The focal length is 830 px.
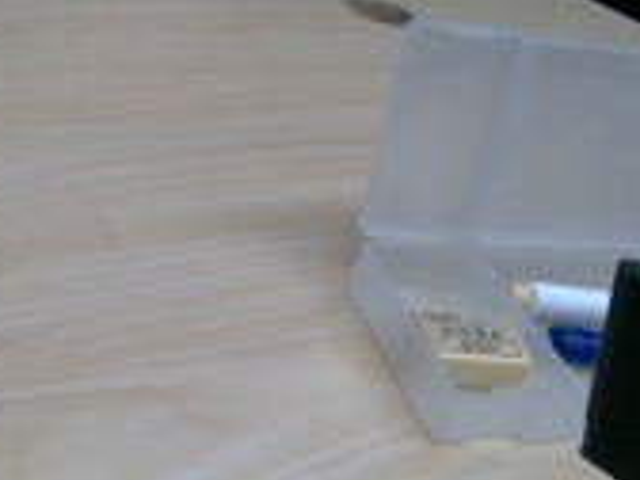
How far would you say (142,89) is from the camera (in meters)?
0.373

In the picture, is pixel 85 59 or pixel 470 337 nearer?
pixel 470 337

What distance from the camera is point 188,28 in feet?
1.463

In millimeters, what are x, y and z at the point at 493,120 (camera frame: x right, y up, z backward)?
(55, 39, -289)

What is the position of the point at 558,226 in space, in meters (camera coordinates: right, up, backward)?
(0.083, 0.005, -0.322)

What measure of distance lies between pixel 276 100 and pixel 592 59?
0.152m

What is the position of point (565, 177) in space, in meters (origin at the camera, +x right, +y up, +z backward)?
(0.083, 0.022, -0.312)

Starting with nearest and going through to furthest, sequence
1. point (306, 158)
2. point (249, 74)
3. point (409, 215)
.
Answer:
point (409, 215), point (306, 158), point (249, 74)

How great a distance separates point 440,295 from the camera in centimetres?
30.7

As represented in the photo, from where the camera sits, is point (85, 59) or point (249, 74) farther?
point (249, 74)

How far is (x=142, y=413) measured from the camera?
219mm

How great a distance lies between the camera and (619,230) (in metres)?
0.334

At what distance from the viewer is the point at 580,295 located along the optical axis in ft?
1.021

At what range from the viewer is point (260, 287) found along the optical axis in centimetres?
28.0

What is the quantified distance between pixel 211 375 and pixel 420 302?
0.299 feet

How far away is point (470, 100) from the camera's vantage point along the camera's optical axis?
0.924 ft

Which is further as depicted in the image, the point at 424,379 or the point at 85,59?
the point at 85,59

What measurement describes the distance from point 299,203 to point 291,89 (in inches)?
4.12

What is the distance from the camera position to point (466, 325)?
0.927ft

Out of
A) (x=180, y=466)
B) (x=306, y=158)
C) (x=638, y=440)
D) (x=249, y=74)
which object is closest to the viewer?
(x=638, y=440)

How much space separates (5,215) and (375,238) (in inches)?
4.95

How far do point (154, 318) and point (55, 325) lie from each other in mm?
31

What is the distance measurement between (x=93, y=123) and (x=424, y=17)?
0.300 meters
